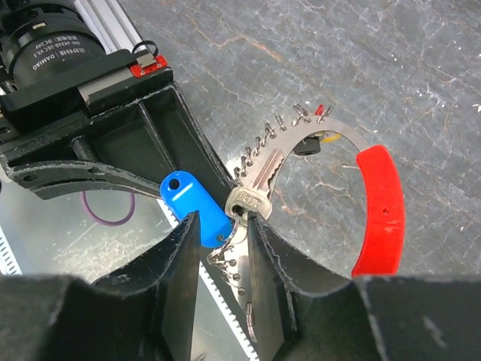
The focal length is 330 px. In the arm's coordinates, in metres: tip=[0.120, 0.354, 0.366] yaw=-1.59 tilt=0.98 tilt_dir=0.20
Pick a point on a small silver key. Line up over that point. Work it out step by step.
Small silver key: pixel (252, 199)
Spot straight below the gripper: (298, 206)
Gap right in the picture ≈ 0.004 m
Gap up in the picture ≈ 0.008 m
Picture right, in the arm's axes = (cos(yaw), sin(yaw)) = (cos(-1.59), sin(-1.59)) = (-0.019, -1.000)
Picture up, in the arm's axes = (-sin(yaw), cos(yaw)) = (1.000, -0.019)
Move = gap right × picture right + gap up × picture up = 0.004 × (-0.019, -1.000) + 0.008 × (1.000, -0.019) = (0.008, -0.004) m
Target = tip + move = (0.120, 0.354) + (0.008, -0.004) = (0.128, 0.350) m
Length of the move = √(0.008² + (-0.004)²) = 0.009 m
Lined up before the move (within 0.02 m)? 0.009 < 0.02, so yes
